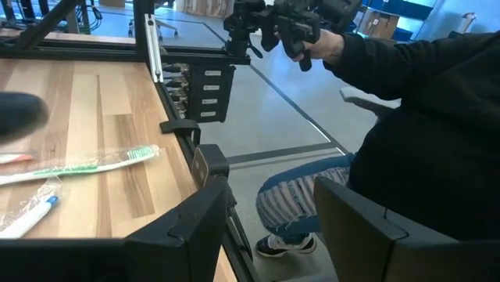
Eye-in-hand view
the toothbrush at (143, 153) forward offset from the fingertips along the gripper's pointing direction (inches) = 8.6
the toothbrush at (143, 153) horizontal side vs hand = left
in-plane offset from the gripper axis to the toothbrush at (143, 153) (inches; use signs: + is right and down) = [-6.2, 2.9]
